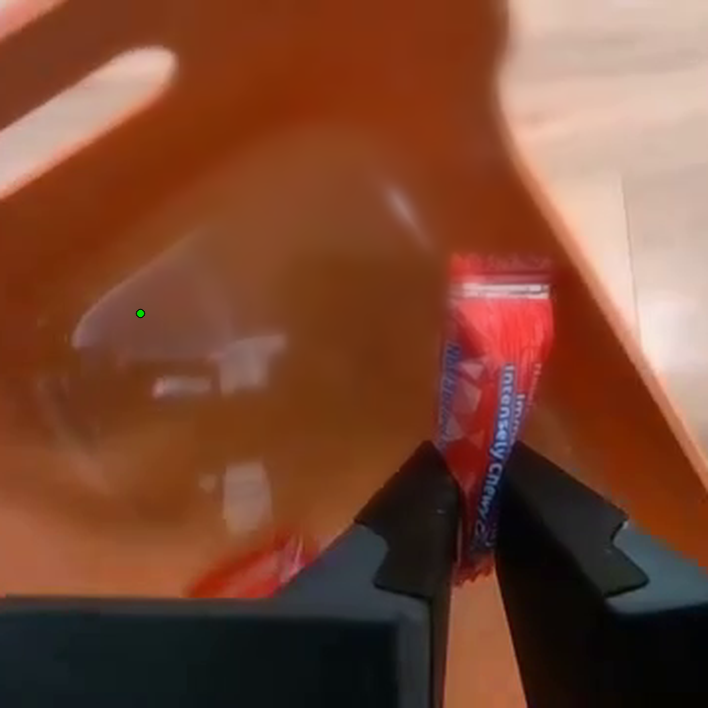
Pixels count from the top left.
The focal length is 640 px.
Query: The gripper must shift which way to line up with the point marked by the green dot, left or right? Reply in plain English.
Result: left
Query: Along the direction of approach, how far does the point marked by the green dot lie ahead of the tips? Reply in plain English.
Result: That'd be 23 millimeters.
